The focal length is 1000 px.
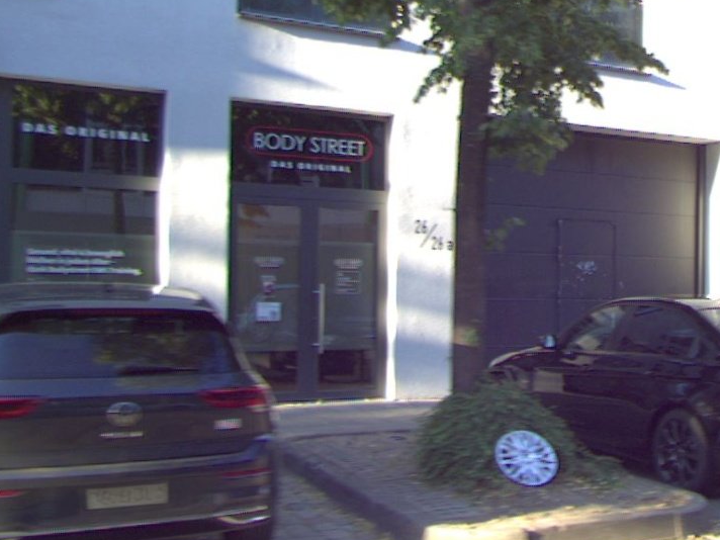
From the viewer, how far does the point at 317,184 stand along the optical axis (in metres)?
12.3

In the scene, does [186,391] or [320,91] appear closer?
[186,391]

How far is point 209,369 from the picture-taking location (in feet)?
17.4

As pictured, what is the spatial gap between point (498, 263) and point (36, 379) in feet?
30.0

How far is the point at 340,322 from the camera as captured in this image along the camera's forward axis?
12504 millimetres

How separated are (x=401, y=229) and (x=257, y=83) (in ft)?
7.73

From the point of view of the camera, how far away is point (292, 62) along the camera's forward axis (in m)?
12.1

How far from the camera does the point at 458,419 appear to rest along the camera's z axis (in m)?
6.93

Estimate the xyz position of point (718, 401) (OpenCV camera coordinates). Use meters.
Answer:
(2.39, 0.86, 6.38)

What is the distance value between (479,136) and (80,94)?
5.60m

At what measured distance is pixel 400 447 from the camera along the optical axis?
7990 mm

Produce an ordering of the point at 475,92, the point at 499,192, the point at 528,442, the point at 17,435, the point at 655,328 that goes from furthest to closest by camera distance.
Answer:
the point at 499,192 → the point at 655,328 → the point at 475,92 → the point at 528,442 → the point at 17,435

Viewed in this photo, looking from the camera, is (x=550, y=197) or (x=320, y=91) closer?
(x=320, y=91)

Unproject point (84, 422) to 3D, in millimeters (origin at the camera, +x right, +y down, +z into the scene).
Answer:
(-1249, 687, 5038)

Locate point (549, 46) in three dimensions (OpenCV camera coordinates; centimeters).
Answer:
(159, -182, 827)

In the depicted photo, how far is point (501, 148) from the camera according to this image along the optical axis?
755 centimetres

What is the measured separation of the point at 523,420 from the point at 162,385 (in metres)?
2.79

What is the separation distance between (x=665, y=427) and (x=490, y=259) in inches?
261

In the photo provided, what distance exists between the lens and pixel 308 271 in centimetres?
1228

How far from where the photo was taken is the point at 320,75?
12.2 m

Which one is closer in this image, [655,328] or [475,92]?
[475,92]

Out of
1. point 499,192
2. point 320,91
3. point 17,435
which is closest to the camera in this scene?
point 17,435

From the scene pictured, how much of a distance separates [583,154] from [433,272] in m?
3.05
